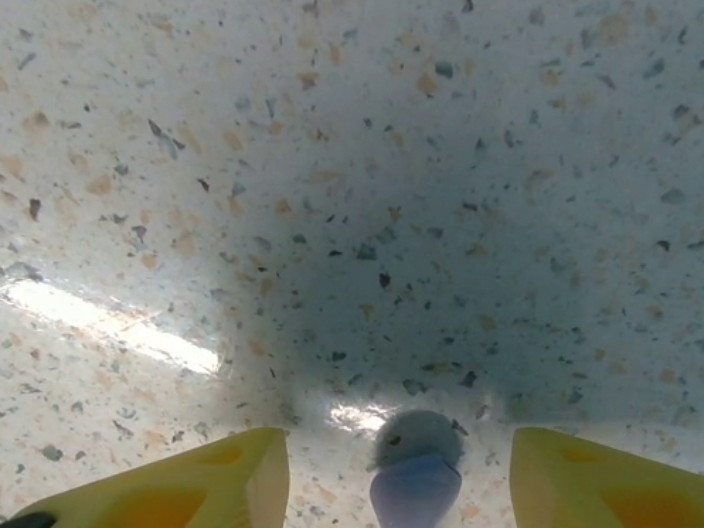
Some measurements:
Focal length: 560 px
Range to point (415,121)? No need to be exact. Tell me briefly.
0.09 m from the camera.
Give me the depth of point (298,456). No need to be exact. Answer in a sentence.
I'd estimate 0.11 m.
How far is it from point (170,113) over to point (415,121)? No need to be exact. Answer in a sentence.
That's roughly 0.04 m.
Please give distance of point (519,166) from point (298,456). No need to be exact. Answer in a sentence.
The distance is about 0.07 m.
